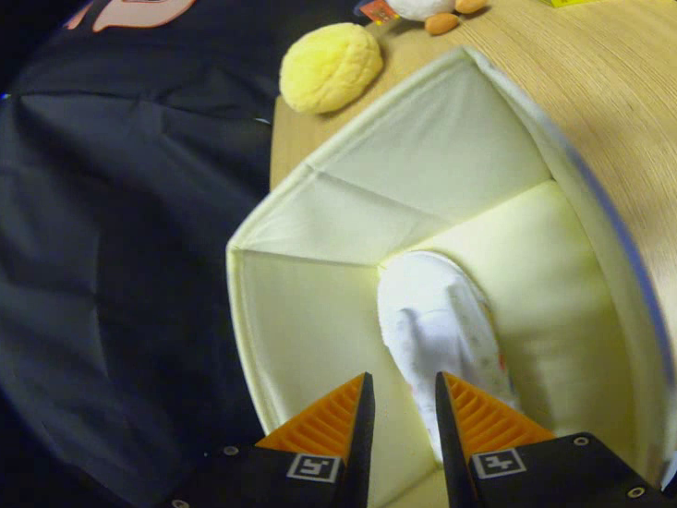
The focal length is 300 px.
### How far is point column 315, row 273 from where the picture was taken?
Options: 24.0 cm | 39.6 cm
24.0 cm

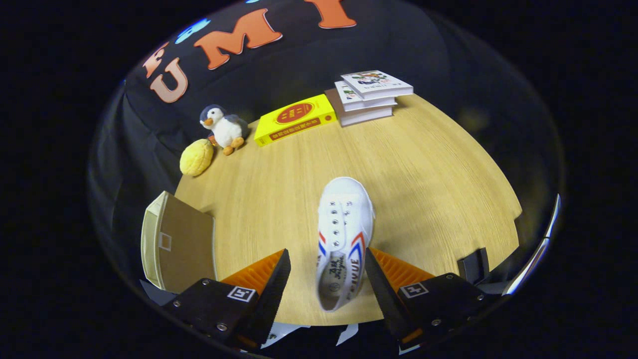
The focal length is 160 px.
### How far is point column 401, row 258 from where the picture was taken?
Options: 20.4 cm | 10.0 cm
20.4 cm

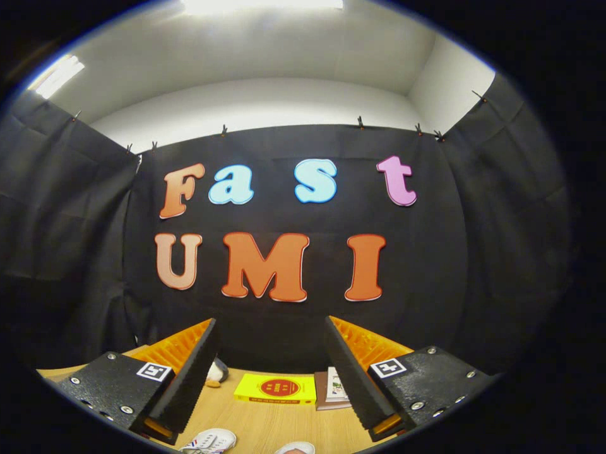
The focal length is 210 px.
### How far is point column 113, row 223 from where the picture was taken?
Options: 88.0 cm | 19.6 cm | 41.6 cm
88.0 cm

